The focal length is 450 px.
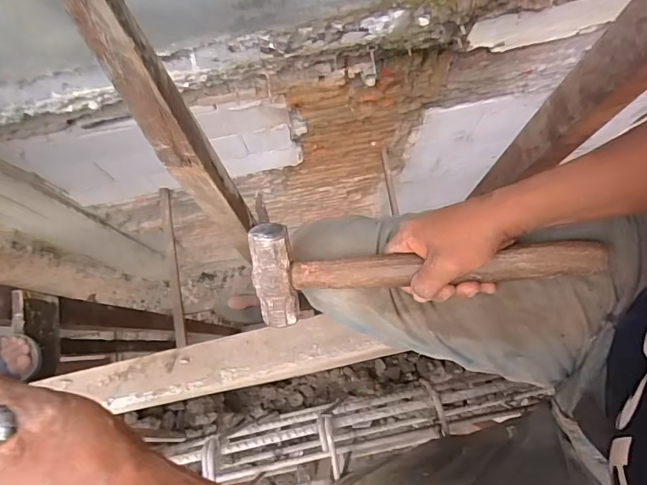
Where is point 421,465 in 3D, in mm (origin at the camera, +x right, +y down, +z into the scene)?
(103, 234, 470)

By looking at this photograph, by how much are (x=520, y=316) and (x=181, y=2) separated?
3.474 ft

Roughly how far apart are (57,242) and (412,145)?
1.99m

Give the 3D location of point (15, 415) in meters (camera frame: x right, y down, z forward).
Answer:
(-0.186, 0.104, 0.270)

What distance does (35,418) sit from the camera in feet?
0.90

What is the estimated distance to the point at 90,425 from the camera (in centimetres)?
28.9

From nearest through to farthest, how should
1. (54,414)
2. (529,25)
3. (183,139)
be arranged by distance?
(54,414) < (183,139) < (529,25)

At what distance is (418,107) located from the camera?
187.9cm

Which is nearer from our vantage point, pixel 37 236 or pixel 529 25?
pixel 529 25

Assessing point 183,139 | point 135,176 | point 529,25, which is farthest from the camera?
point 135,176

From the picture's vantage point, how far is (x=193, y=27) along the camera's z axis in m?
1.15

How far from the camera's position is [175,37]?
1.17 m

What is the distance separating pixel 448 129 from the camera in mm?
2158

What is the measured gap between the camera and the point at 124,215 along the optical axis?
2332 millimetres

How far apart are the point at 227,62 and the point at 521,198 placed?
1.15 metres

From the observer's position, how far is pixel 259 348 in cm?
52.3

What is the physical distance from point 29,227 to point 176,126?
2196mm

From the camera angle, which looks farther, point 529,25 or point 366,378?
point 529,25

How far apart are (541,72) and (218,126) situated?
4.197 ft

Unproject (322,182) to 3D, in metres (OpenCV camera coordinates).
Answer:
(-0.003, -0.339, 2.535)

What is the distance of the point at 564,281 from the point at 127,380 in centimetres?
47.4

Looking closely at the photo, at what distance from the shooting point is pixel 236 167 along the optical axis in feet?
6.78

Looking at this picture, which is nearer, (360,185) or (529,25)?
(529,25)
